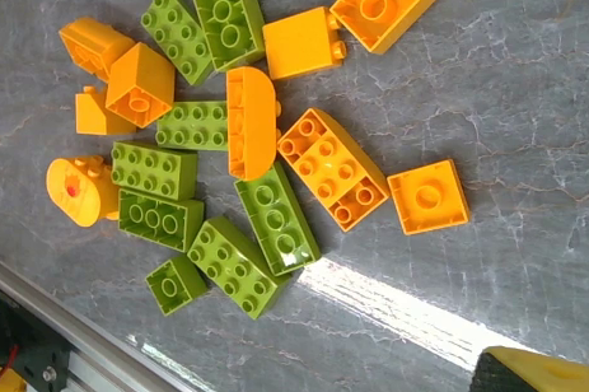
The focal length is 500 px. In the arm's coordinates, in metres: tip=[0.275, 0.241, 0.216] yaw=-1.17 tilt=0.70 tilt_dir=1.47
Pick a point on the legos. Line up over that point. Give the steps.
Legos: at (243, 162)
Spot straight below the gripper: (451, 210)
Gap right in the picture: about -0.107 m
Gap up in the picture: about 0.020 m
Picture right, in the arm's axes = (cos(yaw), sin(yaw)) = (cos(-1.17), sin(-1.17)) = (0.390, -0.921)
Picture up, in the arm's axes = (-sin(yaw), cos(yaw)) = (0.921, 0.390)
Move = gap right * picture right + gap up * picture up = -0.107 * (0.390, -0.921) + 0.020 * (0.921, 0.390) = (-0.023, 0.106) m
Goal = tip + move = (0.275, 0.241) + (-0.023, 0.106) = (0.252, 0.347) m
Length of the move = sqrt((-0.023)^2 + 0.106^2) = 0.108 m
Already lined up (within 0.02 m)? 0.108 >= 0.02, so no
